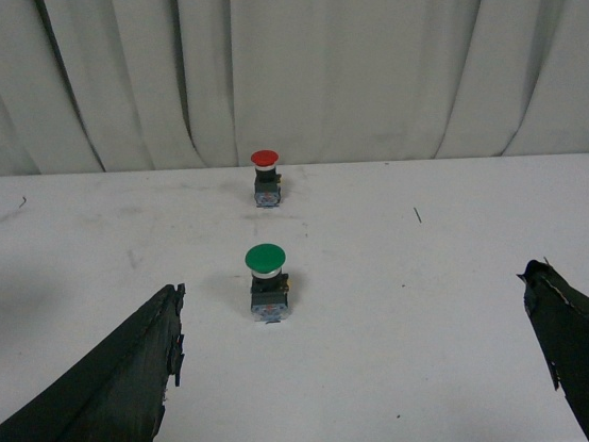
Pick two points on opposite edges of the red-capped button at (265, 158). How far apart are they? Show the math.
Actual size ≈ 3.6 cm
Endpoints: (251, 158), (278, 158)
Size in pixels = 278 - 251 = 27 px
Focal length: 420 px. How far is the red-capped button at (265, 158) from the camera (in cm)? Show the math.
Distance from the camera = focal length · actual size / size in pixels = 420 · 3.6 / 27 = 56.0 cm
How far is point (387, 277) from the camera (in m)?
0.478
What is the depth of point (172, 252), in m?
0.528
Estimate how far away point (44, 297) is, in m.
0.468
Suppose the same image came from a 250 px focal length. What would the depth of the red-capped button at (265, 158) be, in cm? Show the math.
Distance from the camera = focal length · actual size / size in pixels = 250 · 3.6 / 27 = 33.3 cm
